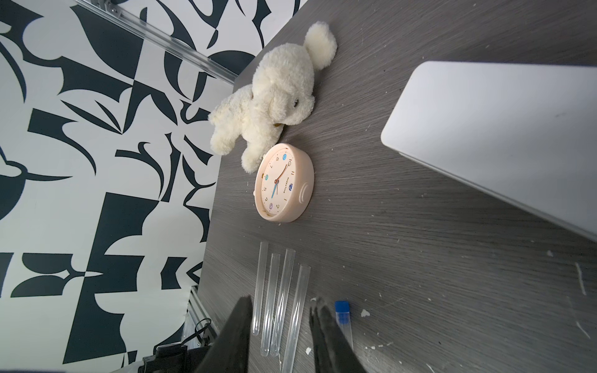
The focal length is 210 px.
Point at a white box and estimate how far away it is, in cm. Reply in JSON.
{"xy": [484, 129], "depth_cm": 13.1}
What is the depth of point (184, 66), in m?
0.702
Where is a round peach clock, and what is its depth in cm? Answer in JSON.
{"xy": [284, 182], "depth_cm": 33.2}
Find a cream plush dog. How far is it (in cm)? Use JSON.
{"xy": [271, 96], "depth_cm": 30.0}
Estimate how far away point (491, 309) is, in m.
0.153
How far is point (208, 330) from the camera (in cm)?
51.6
